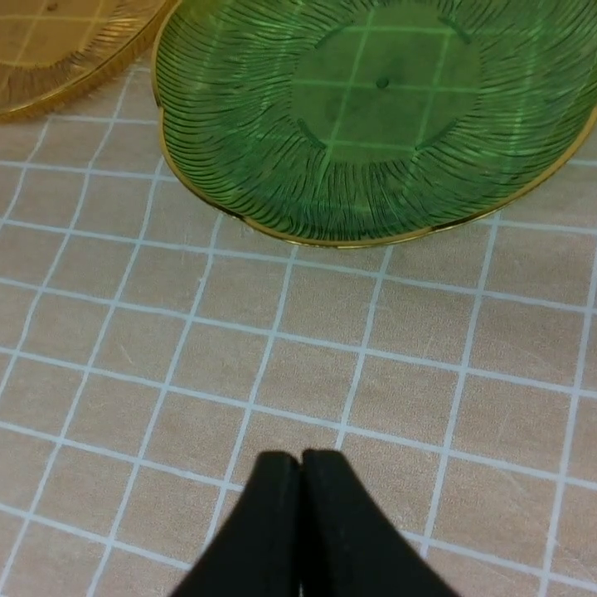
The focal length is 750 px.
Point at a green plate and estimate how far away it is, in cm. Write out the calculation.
Location: (371, 117)
Edge pixels: (161, 123), (594, 123)
Size in pixels = 594 - 161 = 433 px
Physical size ≈ 22.2 cm
Depth = focal length * physical size / size in pixels = 750 * 22.2 / 433 = 38.5 cm
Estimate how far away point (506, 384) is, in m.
0.34
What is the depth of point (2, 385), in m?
0.42
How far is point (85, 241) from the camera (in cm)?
43.9
